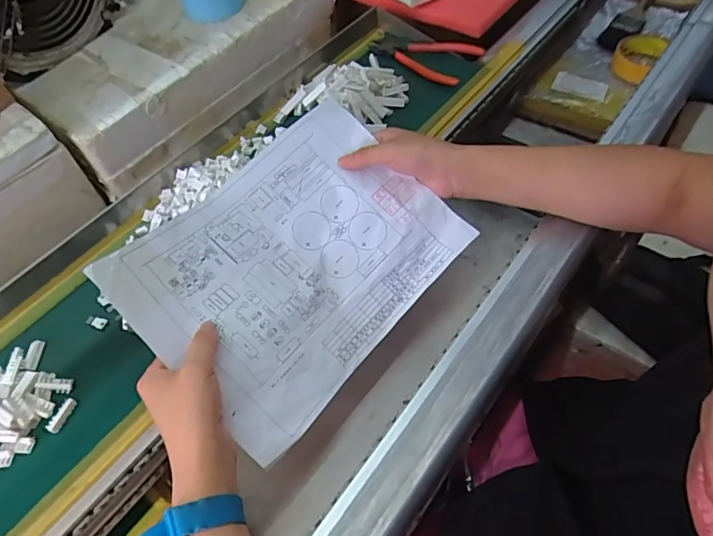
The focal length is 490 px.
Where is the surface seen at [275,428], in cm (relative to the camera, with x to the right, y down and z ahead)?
(-6.5, 12.9, 39.1)

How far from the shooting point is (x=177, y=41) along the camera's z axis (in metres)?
0.610

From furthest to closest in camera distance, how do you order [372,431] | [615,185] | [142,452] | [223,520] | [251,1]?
[251,1] → [372,431] → [615,185] → [142,452] → [223,520]

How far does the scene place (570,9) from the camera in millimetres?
674

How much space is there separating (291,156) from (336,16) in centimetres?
34.4

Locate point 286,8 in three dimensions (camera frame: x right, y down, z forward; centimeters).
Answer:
(-9.0, -33.5, 62.9)

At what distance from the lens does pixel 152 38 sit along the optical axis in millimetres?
618

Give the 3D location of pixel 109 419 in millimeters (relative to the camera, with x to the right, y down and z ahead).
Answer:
(-206, 126, 405)

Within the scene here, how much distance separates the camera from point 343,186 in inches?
18.81

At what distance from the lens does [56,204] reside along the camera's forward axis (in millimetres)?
549

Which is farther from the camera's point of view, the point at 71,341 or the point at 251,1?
the point at 251,1

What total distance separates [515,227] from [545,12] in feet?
0.997

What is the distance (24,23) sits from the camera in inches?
21.71

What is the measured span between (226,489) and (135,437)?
0.360 feet

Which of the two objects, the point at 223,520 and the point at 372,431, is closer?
the point at 223,520

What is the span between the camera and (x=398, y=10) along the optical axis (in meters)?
0.642

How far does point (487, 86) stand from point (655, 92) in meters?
0.187

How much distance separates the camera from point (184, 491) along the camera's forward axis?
323 millimetres

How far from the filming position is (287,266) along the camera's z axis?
456 mm

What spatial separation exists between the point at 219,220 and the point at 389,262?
0.163 m

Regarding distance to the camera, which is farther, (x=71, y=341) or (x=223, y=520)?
(x=71, y=341)

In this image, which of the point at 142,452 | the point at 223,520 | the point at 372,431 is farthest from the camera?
the point at 372,431

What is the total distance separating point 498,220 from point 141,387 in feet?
1.483
